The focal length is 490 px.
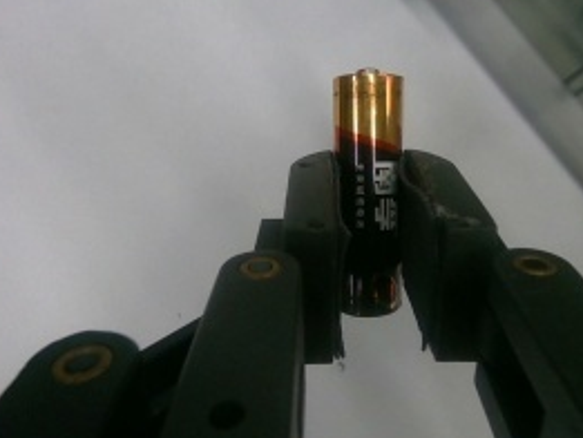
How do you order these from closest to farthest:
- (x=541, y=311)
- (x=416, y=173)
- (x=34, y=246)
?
1. (x=541, y=311)
2. (x=416, y=173)
3. (x=34, y=246)

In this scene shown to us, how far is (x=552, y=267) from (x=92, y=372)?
0.06 meters

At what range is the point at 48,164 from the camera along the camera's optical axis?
16.1 centimetres

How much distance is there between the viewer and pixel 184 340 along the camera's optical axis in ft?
0.23

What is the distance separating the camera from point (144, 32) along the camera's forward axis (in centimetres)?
15.2

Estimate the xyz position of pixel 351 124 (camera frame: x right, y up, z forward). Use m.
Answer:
(0.011, 0.017, 0.086)

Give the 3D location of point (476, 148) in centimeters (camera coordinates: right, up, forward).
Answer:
(5.2, 2.0, 13.2)

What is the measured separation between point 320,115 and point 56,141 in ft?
0.28

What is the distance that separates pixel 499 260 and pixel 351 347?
0.263 ft

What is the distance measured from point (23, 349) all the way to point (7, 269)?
0.088ft

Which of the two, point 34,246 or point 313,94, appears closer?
point 313,94

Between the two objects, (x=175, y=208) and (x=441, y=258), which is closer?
(x=441, y=258)

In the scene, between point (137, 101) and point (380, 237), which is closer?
point (380, 237)

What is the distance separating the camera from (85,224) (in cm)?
16.0

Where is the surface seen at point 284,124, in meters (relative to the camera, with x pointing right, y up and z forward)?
(-0.002, 0.028, 0.143)

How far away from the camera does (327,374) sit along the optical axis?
145 millimetres

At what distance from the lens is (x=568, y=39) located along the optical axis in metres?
0.10

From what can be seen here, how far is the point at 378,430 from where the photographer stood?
14.2 centimetres

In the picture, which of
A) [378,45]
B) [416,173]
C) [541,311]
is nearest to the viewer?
[541,311]

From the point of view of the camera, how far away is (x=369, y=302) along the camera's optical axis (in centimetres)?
9.3

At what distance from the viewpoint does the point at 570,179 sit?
0.13 m

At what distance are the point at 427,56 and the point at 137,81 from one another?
0.290 ft

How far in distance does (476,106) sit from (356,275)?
70mm
